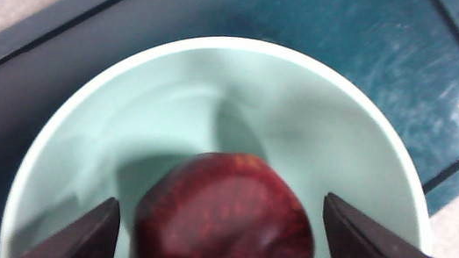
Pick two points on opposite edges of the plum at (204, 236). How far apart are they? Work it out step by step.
Physical size ≈ 5.2 cm
Edge pixels: (133, 236), (312, 236)
Size in pixels = 312 - 133 = 179 px
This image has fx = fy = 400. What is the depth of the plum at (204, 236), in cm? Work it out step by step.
Distance = focal length × physical size / size in pixels = 400 × 5.2 / 179 = 11.6 cm
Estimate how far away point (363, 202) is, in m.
0.142
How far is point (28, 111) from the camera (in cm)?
16.5
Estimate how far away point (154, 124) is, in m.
0.165
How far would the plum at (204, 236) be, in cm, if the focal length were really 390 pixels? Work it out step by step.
Distance = focal length × physical size / size in pixels = 390 × 5.2 / 179 = 11.3 cm
